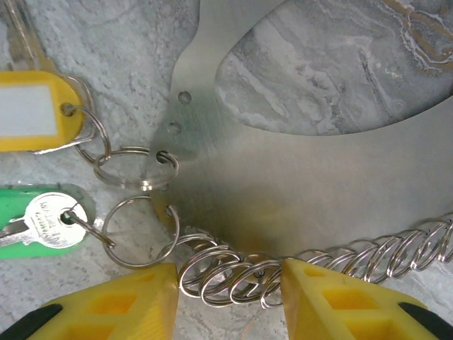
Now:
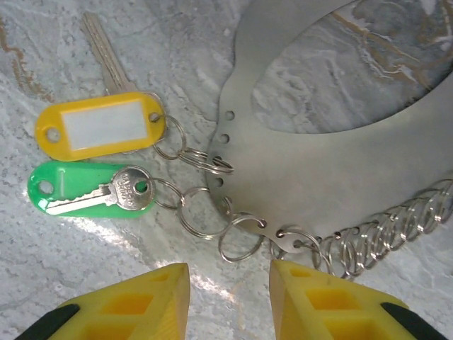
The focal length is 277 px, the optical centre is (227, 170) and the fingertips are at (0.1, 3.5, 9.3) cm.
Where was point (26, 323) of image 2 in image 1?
out of view
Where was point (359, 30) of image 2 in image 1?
[402, 8]
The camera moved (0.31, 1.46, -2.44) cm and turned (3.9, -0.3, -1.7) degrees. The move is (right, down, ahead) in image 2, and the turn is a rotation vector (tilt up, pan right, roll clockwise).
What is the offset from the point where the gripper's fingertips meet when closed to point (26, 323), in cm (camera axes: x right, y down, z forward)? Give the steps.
Match in image 1: out of view, so can't triangulate
Depth ≈ 11.6 cm
Right of the camera = (x - centre x) * depth / focal length = (26 - 227) * 11.6 / 277 = -8.4 cm
Down from the camera = (y - centre y) * depth / focal length = (323 - 170) * 11.6 / 277 = 6.4 cm
Offset = (right, down, depth) - fingertips = (-8.4, 6.4, 11.6) - (0.1, 3.5, 9.3) = (-8.5, 2.9, 2.3) cm
If I closed now, would that point be between the fingertips? no
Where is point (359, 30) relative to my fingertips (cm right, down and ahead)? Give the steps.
Match in image 1: (402, 8)
Lens distortion: small
With the camera's turn undone = (402, 8) rotated by (-3.9, 0.3, 1.7) degrees = (402, 37)
Parallax in x = 402 - 359 = 43 px
Pixels from centre = 402 - 227 = 175 px
Depth = (focal length * move right - pixels from centre * move ahead) / parallax = (277 * 0.31 - 175 * (-2.44)) / 43 = (85.87 - (-427)) / 43 = 512.87 / 43 = 11.9 cm
Right of the camera ≈ 5.8 cm
Down from the camera ≈ -6.1 cm
Offset = (right, down, depth) - fingertips = (5.8, -6.1, 11.9) - (0.1, 3.5, 9.3) = (5.7, -9.6, 2.6) cm
If I closed now, would that point be between the fingertips? no
